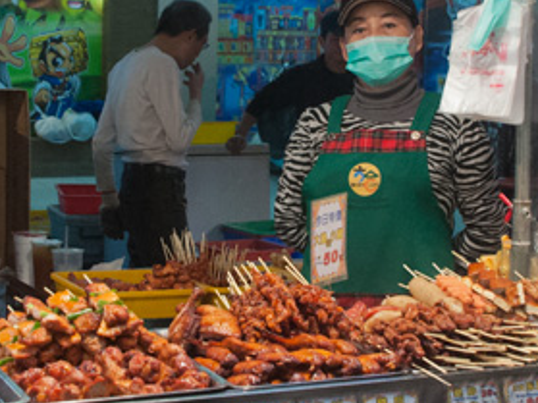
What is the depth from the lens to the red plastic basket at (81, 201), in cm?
921.1
